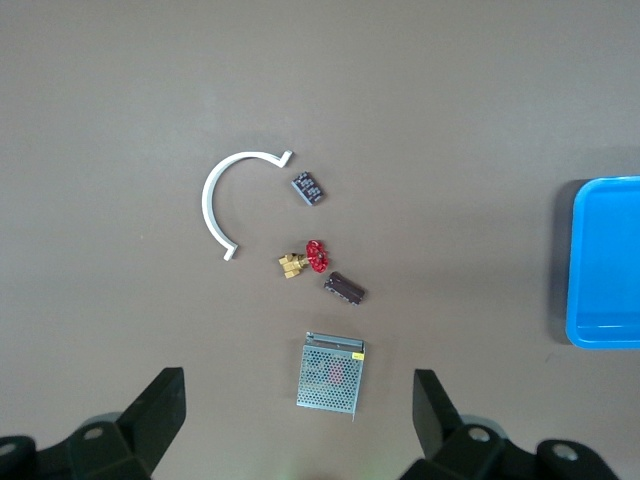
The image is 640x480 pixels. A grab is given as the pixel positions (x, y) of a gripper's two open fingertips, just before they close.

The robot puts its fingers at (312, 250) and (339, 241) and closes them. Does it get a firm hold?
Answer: No

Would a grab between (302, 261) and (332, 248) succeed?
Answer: Yes

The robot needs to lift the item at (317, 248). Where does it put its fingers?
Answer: [[304, 258], [330, 249]]

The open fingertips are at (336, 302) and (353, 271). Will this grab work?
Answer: Yes

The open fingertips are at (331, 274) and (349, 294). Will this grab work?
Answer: No

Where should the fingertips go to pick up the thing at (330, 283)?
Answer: [[337, 298], [352, 276]]

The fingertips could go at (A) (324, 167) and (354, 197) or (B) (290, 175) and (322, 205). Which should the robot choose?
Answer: B

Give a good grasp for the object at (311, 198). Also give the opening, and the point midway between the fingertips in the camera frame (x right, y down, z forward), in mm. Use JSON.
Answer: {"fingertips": [[297, 198], [320, 178]], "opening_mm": 48, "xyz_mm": [-22, -87, 608]}

